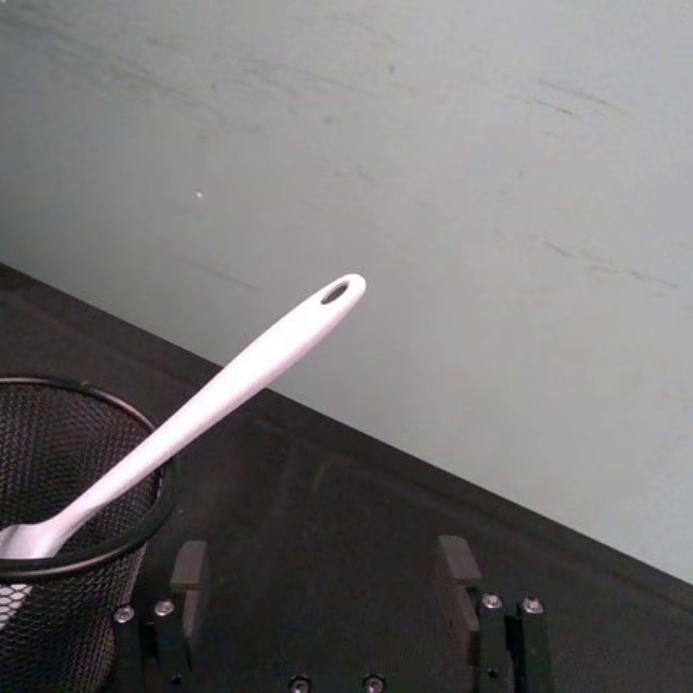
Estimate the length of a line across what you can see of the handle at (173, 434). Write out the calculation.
Physical size ≈ 12.7 cm
Endpoints: (69, 522), (362, 278)
Size in pixels = √((362 - 69)² + (522 - 278)²) = 381 px
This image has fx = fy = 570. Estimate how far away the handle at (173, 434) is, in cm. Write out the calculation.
Depth = focal length · physical size / size in pixels = 570 · 12.7 / 381 = 19.0 cm
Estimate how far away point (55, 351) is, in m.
0.399
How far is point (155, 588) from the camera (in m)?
0.274
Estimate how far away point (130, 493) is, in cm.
20.6
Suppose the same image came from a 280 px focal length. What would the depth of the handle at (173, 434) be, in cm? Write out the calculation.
Depth = focal length · physical size / size in pixels = 280 · 12.7 / 381 = 9.3 cm
